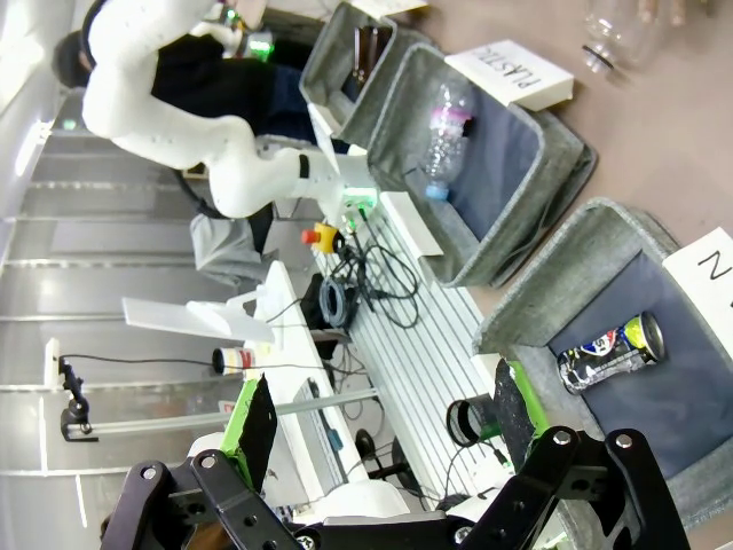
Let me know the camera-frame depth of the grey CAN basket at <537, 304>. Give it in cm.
Around 42.8 cm
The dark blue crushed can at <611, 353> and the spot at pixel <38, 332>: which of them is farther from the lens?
The spot at pixel <38, 332>
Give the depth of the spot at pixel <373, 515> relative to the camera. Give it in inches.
Around 15.8 in
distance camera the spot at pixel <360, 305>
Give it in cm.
Around 107.5 cm
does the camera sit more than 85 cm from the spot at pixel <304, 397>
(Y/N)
Y
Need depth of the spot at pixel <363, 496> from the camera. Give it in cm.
Around 41.4 cm
